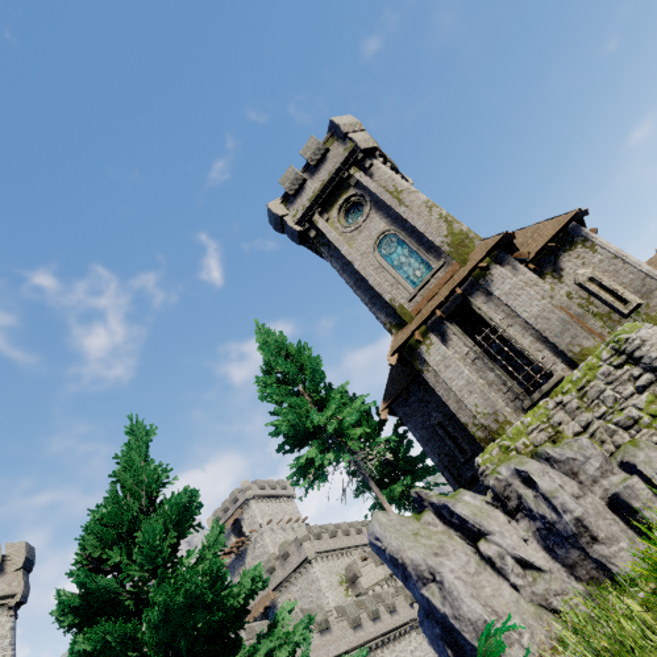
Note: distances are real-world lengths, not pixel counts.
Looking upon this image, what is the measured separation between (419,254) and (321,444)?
989cm

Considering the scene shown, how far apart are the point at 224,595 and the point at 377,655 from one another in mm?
36411

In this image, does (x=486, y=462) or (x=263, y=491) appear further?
(x=263, y=491)

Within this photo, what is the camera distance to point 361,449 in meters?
19.5

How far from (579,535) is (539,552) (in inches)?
66.1

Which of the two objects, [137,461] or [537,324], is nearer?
[137,461]

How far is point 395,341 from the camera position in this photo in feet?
62.5

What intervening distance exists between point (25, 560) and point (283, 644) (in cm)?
3172

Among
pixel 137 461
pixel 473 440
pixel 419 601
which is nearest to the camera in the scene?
pixel 137 461

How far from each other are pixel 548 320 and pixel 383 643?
3633 cm

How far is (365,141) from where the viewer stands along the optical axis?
79.5 feet

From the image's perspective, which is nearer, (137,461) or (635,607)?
(635,607)

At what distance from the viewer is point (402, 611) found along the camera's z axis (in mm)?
40864

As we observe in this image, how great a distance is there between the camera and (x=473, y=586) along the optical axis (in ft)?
37.6

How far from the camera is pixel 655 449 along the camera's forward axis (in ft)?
35.3

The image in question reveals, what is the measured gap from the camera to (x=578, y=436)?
510 inches

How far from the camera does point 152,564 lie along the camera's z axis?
812cm

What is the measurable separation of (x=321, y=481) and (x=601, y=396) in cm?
1098

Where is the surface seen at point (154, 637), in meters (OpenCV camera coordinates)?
(-2.87, 5.13, 6.90)

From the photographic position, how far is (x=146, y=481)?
9.29 metres

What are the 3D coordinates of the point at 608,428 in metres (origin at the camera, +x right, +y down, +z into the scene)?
(8.58, 3.06, 12.35)

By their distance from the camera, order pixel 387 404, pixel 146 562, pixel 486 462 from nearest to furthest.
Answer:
pixel 146 562 < pixel 486 462 < pixel 387 404

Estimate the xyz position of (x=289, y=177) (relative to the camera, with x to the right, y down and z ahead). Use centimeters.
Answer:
(-238, -935, 2673)
